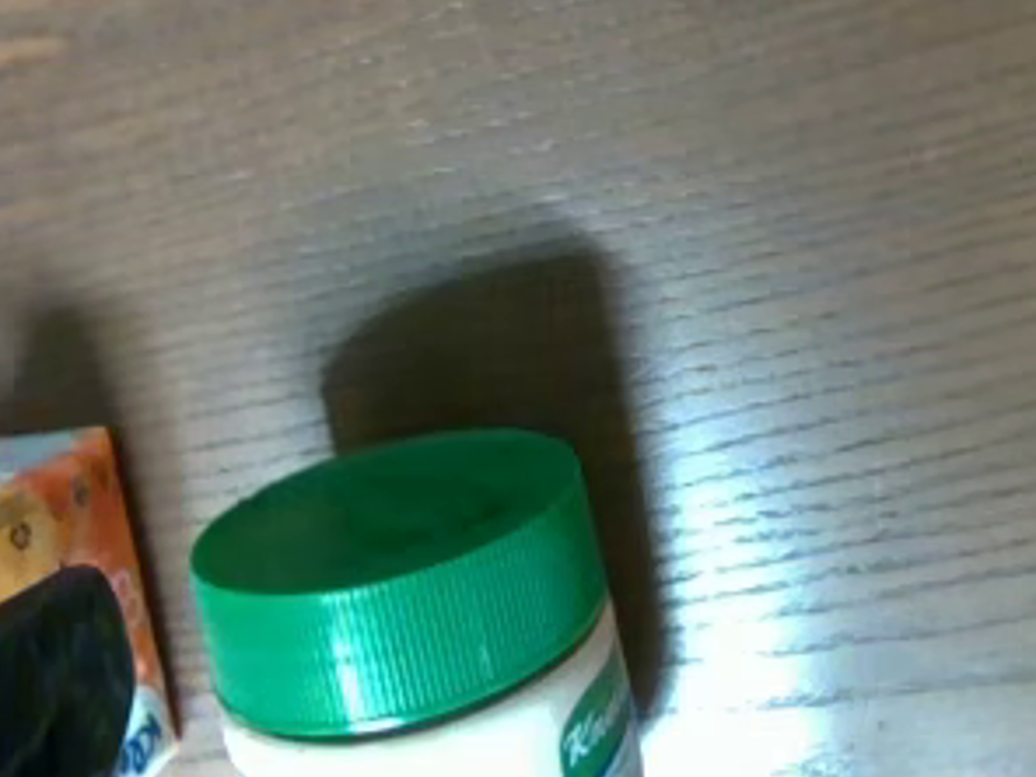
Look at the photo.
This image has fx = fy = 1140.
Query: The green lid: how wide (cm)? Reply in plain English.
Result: The real-world width of the green lid is close to 5.9 cm.
